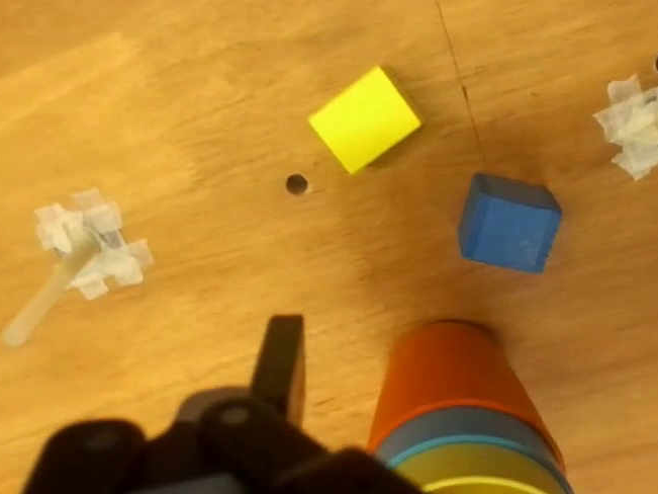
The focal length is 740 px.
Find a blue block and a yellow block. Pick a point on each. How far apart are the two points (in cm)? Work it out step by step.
Blue block: at (509, 224), depth: about 29.7 cm
Yellow block: at (364, 119), depth: about 28.5 cm
Offset in the image plane: about 7.1 cm
Depth offset = 29.7 - 28.5 = 1.2 cm
Total distance = sqrt(offset in the image plane^2 + depth offset^2) = sqrt(7.1^2 + 1.2^2) = 7.2 cm
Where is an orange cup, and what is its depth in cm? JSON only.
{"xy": [454, 377], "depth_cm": 28.3}
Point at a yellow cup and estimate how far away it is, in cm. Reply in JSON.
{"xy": [489, 479], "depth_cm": 22.0}
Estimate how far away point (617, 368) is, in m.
0.35
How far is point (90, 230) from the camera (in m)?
0.34
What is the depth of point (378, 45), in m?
0.30
